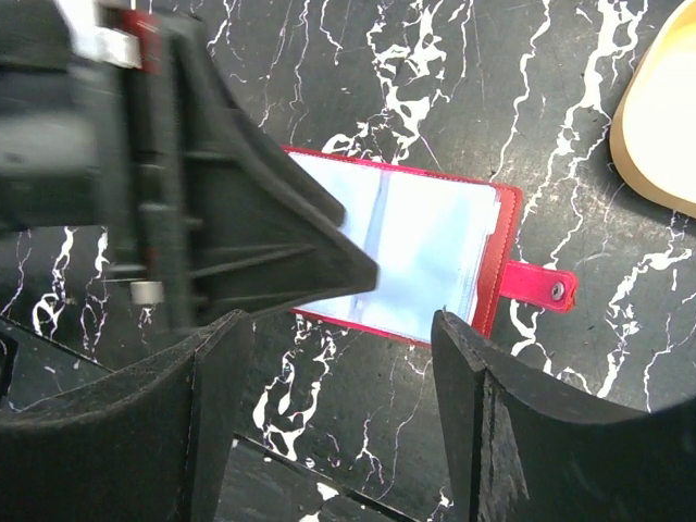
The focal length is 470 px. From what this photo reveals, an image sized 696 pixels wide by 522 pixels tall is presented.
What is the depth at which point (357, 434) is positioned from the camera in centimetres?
30.2

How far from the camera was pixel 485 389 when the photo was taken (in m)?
0.087

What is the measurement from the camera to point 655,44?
0.207m

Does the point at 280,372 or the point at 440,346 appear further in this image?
the point at 280,372

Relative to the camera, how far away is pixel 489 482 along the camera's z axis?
0.280 ft

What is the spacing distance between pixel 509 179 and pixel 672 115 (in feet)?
0.286

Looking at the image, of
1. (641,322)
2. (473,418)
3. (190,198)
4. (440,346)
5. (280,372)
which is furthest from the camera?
(280,372)

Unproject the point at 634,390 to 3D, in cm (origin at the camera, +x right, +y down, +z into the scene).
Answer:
(15.9, 7.2, 25.3)

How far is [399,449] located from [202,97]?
0.239 meters

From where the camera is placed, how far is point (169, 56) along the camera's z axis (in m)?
0.133

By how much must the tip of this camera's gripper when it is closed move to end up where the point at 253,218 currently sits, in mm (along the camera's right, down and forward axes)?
(-30, -34, 19)

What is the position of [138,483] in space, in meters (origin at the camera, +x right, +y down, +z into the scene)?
(-0.033, 0.035, 0.075)

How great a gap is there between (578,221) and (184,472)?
9.46 inches

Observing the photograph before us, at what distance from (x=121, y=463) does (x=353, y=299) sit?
8.86 inches

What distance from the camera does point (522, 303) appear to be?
0.884 ft

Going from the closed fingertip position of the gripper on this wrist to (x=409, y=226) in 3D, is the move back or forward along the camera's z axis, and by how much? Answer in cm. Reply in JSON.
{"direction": "forward", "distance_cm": 12.9}

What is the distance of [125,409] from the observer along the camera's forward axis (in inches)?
2.90

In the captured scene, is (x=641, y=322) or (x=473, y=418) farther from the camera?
(x=641, y=322)

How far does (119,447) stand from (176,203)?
0.097 m

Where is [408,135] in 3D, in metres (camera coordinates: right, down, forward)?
(0.037, -0.076, 0.287)

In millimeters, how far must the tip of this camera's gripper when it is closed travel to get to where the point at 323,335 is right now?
161

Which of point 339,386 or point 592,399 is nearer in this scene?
point 592,399

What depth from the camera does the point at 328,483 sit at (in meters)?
0.312

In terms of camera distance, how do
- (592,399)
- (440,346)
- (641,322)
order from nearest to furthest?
(592,399) < (440,346) < (641,322)

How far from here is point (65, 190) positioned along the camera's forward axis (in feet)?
0.528

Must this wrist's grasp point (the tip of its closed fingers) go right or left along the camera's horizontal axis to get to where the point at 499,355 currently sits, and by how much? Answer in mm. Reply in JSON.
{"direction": "right", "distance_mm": 36}

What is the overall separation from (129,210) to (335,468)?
22.4cm
